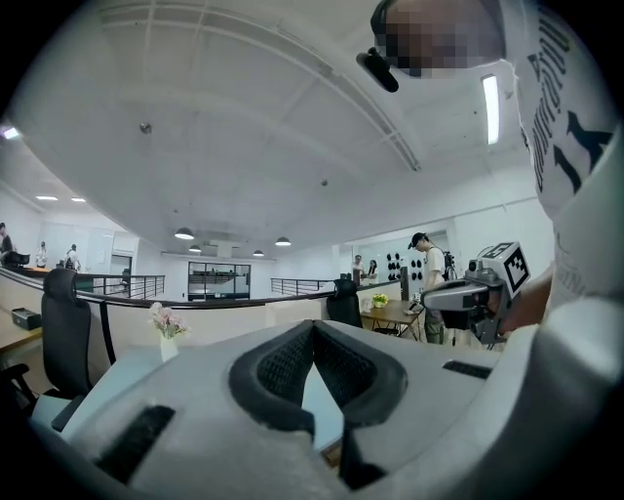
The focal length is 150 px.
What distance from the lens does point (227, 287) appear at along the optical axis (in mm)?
6133

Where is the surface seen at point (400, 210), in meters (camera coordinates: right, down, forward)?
(2.110, -0.860, 3.082)

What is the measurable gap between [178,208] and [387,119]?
6.12m

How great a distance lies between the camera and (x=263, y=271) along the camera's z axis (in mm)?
6615

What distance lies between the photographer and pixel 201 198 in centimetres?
375.2

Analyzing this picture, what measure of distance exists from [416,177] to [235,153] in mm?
4036

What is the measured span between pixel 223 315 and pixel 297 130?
290.9cm

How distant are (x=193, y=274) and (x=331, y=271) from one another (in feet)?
21.12

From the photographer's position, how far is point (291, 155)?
281.2 centimetres

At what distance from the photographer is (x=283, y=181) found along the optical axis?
3615 mm

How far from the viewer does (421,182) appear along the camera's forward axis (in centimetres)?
267.5

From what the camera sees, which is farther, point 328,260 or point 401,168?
point 328,260

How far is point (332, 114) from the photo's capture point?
1903 mm

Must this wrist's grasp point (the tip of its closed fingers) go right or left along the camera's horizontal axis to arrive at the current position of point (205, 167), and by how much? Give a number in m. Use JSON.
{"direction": "left", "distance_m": 2.445}

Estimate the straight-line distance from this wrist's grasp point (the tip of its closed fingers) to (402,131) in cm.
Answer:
303.1

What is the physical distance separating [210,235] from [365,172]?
684.5cm

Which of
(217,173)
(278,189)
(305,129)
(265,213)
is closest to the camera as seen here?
(305,129)

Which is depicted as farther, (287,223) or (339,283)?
(287,223)

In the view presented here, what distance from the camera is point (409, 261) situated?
14.244ft

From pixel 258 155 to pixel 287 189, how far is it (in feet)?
4.57

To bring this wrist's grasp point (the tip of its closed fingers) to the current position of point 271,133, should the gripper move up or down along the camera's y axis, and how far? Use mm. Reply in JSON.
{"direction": "up", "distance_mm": 2113}

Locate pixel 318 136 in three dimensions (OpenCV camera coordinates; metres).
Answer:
(0.145, -2.073, 2.357)

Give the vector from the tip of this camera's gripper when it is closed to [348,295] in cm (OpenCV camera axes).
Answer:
(35.1, 40.5, 121.1)

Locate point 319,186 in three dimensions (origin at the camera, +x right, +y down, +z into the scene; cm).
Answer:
(24.4, -170.5, 391.1)

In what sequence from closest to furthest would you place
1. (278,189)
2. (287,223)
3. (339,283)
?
(339,283) < (278,189) < (287,223)

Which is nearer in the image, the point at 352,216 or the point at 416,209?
the point at 416,209

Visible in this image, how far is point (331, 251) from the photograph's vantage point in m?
5.17
